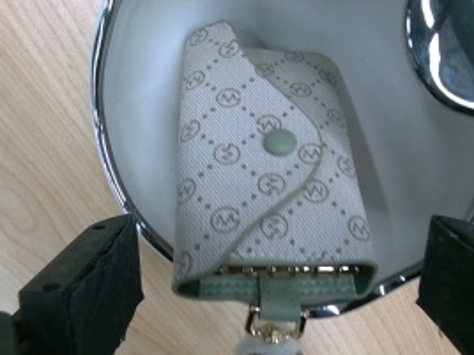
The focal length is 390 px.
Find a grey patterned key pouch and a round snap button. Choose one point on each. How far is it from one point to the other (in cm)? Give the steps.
Grey patterned key pouch: pixel (275, 253), depth ≈ 11.2 cm
Round snap button: pixel (280, 140), depth ≈ 12.5 cm
Difference in the image plane ≈ 3.5 cm
Depth difference = 12.5 - 11.2 = 1.3 cm
Straight-line distance = sqrt(difference in the image plane^2 + depth difference^2) = sqrt(3.5^2 + 1.3^2) = 3.7 cm
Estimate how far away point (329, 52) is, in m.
0.159
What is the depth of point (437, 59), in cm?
9.4
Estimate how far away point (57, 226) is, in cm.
18.6
